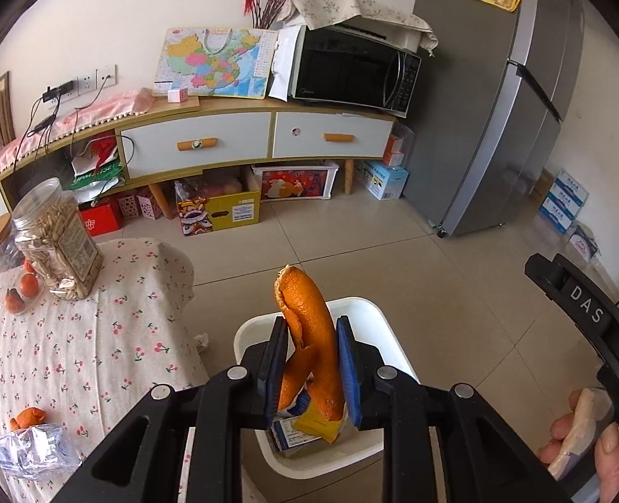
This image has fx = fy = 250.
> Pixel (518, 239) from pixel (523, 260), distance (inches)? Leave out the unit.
8.6
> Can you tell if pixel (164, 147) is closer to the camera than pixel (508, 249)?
yes
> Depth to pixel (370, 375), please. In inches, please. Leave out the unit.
3.0
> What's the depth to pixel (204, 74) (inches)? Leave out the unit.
26.5
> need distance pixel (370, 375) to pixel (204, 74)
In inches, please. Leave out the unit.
38.2
